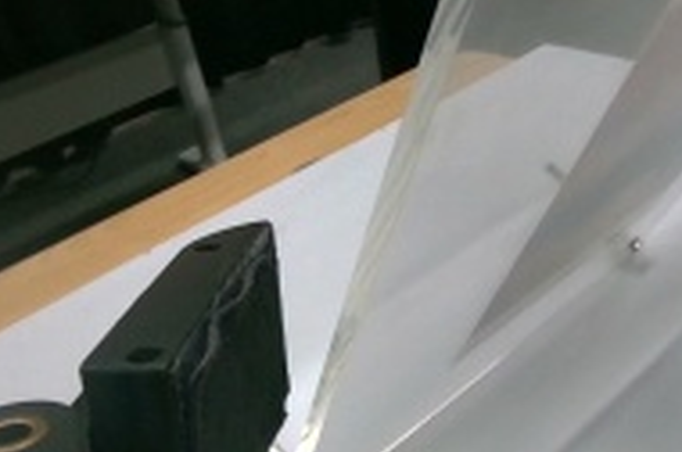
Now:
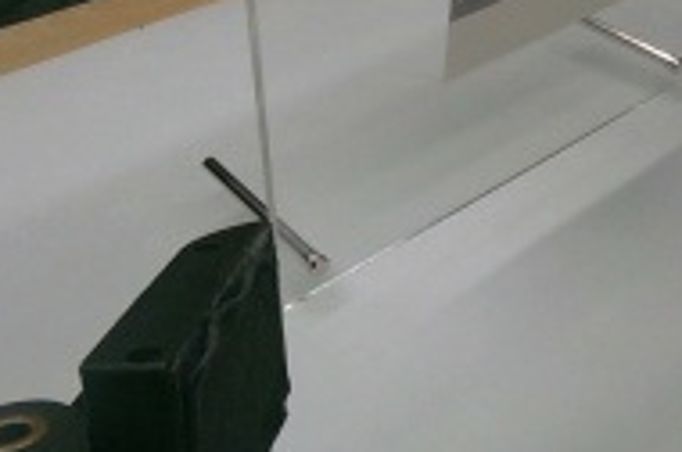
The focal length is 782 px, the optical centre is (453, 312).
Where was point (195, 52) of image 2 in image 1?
hidden
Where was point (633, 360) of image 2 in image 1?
out of view
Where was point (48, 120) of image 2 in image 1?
[70, 359]
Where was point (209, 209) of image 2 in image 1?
hidden
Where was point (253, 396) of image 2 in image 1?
on the gripper
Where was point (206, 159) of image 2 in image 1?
hidden
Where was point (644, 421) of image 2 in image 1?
out of view
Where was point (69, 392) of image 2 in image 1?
out of view
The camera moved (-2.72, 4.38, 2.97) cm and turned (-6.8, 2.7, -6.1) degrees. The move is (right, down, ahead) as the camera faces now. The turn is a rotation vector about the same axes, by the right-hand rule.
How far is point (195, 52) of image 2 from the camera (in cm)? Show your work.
In image 1: hidden, so can't triangulate
Depth ≈ 40.4 cm
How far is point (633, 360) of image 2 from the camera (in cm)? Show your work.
In image 1: out of view, so can't triangulate
Depth ≈ 25.7 cm
